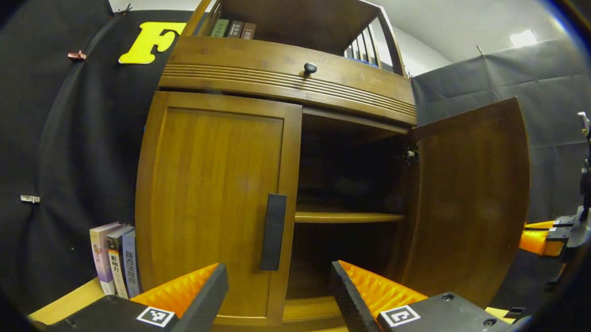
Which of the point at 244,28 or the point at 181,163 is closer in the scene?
the point at 181,163

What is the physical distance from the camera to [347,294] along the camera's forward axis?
10.2 centimetres

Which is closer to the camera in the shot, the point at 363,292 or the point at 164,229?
the point at 363,292

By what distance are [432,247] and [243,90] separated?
20.45 inches

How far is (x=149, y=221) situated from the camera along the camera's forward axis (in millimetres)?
296

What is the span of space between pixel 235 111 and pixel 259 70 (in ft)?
0.36

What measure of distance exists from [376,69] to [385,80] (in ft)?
0.12

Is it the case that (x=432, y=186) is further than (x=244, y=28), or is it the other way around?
(x=244, y=28)

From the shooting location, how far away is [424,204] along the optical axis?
40.4 centimetres

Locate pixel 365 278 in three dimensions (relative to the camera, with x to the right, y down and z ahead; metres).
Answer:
(0.046, 0.081, 0.117)

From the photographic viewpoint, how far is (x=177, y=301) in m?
0.08

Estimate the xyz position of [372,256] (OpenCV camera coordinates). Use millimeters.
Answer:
(220, 287, 532)

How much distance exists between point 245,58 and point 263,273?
0.47 meters

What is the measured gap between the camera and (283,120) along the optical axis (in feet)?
1.25

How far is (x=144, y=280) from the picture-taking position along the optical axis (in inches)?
11.06

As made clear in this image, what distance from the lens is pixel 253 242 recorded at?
351 mm

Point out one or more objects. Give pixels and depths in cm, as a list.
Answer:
- shelf [345,217]: 39.6 cm
- black bar handle [274,231]: 33.1 cm
- wooden shoe cabinet [287,78]: 39.0 cm

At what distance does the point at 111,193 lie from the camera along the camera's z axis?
0.60 metres
